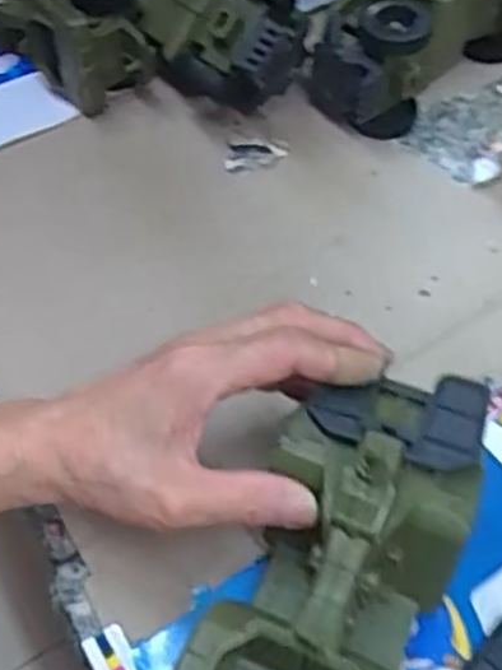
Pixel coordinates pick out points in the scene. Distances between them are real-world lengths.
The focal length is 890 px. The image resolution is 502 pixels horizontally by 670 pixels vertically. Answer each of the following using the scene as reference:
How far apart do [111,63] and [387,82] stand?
17.5 cm

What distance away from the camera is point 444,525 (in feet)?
1.15

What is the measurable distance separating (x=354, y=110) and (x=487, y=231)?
4.29 inches

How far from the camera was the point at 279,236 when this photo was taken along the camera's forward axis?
0.54 meters

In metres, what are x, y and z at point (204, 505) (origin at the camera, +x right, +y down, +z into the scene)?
(-0.018, 0.064, 0.354)

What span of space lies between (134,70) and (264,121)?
0.09 meters

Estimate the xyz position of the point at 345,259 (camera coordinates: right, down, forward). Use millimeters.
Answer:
(54, -45, 516)

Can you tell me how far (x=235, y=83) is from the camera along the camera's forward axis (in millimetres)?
543

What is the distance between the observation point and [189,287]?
543mm

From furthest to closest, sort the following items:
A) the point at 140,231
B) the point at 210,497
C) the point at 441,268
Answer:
the point at 140,231 → the point at 441,268 → the point at 210,497

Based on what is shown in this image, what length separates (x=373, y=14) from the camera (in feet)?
1.73

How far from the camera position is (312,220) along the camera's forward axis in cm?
54.0

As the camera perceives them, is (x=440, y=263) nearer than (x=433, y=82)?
Yes

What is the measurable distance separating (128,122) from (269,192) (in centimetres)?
11.3

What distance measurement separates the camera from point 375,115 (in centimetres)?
55.5

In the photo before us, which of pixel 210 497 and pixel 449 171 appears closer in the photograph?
pixel 210 497

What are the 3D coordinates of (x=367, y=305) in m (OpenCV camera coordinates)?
(0.063, -0.017, 0.493)

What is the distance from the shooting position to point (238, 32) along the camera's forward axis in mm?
529

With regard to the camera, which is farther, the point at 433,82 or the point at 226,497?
the point at 433,82

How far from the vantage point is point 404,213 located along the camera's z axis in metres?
0.54

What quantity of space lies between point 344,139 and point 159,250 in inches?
5.49

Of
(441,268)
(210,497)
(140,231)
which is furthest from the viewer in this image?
(140,231)

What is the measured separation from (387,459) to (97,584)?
0.15 m
